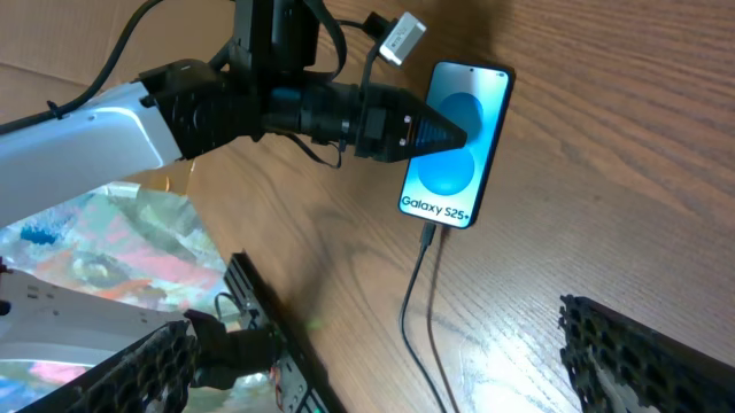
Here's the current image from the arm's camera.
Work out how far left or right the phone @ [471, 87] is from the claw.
Right 10.5cm
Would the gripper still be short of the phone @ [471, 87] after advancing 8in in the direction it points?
Yes
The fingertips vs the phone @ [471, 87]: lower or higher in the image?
Lower
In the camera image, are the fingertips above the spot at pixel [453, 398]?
Yes
